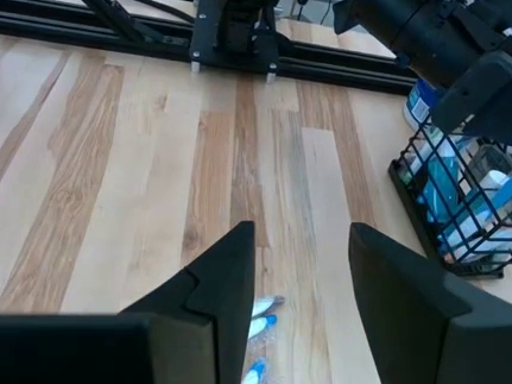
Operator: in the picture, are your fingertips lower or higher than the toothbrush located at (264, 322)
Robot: Higher.
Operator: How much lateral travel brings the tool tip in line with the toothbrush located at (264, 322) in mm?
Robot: Left by 12 millimeters.
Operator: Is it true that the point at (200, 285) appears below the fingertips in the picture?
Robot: Yes.
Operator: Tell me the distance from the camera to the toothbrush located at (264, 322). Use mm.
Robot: 323 millimeters.
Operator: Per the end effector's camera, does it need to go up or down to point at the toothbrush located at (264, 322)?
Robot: Down.
